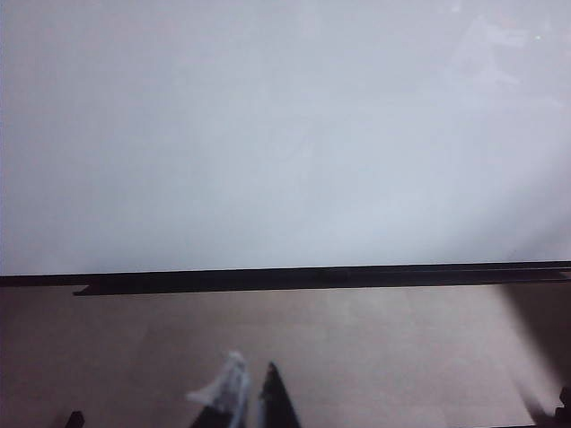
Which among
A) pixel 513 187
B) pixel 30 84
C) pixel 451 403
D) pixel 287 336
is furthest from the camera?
pixel 287 336

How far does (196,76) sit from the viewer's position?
41.9cm

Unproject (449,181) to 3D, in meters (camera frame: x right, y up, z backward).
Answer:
(0.190, 0.038, -0.471)

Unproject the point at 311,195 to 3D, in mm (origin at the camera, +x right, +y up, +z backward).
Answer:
(30, 22, -480)

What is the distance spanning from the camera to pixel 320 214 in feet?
1.615

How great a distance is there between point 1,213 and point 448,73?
53.3 centimetres

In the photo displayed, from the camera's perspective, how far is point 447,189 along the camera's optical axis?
0.476 meters

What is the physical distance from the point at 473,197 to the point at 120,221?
0.423m

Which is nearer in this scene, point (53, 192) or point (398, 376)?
point (53, 192)

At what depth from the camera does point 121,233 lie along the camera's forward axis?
1.661 ft

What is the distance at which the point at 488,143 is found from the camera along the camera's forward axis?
449 mm

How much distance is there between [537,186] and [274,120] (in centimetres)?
31.5

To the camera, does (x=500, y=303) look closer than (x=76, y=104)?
No

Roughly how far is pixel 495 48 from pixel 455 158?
4.60 inches

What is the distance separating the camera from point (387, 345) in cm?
133.4

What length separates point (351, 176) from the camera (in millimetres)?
469

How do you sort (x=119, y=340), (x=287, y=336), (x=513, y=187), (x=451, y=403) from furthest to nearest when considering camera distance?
(x=287, y=336) → (x=451, y=403) → (x=119, y=340) → (x=513, y=187)

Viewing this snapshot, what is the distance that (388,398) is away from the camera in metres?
1.157

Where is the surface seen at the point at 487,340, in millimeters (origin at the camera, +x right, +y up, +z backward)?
(669, -419, -1339)

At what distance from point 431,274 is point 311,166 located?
0.213m

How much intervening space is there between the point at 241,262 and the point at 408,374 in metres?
0.927

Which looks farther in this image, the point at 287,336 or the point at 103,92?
the point at 287,336

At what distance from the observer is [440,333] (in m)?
1.378
